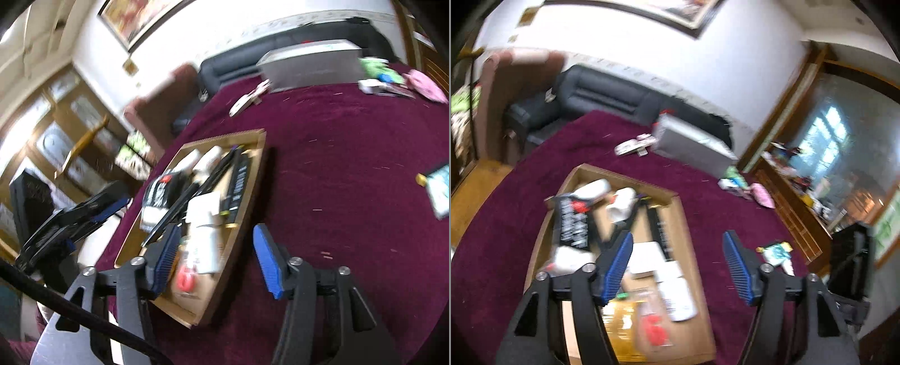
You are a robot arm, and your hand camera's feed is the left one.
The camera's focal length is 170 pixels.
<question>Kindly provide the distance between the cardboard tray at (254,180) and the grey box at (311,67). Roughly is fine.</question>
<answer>352 millimetres</answer>
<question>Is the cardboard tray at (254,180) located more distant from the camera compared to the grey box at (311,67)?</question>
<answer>no</answer>
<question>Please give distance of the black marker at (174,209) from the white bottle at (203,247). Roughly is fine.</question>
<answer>99 millimetres</answer>
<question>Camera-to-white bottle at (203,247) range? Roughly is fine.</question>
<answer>177 millimetres</answer>
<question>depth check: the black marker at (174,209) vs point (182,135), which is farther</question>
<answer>point (182,135)</answer>
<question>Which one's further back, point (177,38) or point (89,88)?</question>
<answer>point (89,88)</answer>
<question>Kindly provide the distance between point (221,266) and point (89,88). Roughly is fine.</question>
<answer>3514 millimetres</answer>
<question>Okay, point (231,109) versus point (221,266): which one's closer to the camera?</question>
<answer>point (221,266)</answer>
